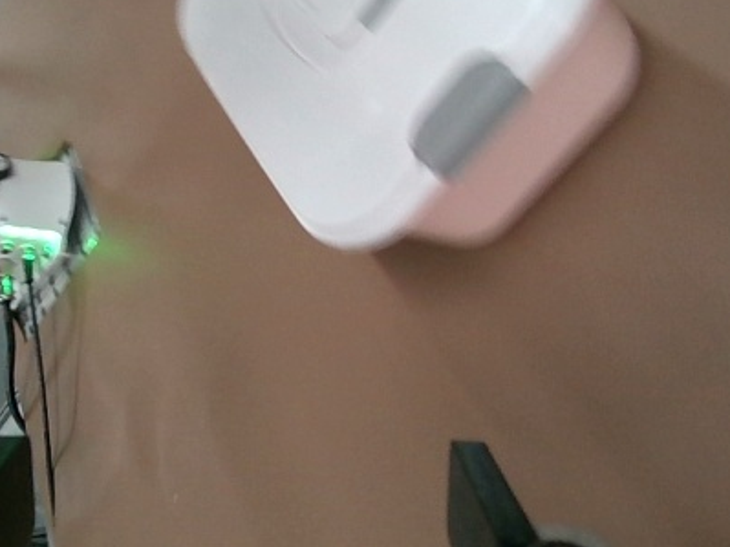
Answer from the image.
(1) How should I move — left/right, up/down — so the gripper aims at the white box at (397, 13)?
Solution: Jog 3.1 inches right and 5.6 inches up.
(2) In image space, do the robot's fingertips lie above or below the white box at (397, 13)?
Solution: The robot's fingertips appear below the white box at (397, 13) in the photo.
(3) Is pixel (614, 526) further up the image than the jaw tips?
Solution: No.
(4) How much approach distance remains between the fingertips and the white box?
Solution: 11.4 inches from the fingertips.
